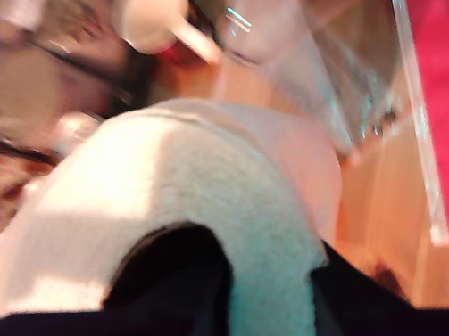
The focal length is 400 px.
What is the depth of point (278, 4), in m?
0.46
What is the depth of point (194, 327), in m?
0.08
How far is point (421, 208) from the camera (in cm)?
35.9
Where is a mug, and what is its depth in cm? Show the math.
Position in the image: (150, 12)
Edges: (131, 45), (189, 10)
Span in the image = sqrt((189 - 131)^2 + (45 - 10)^2) = 68 px
Actual span ≈ 7.4 cm
Depth = focal length * actual span / span in the image = 400 * 7.4 / 68 = 43.5 cm
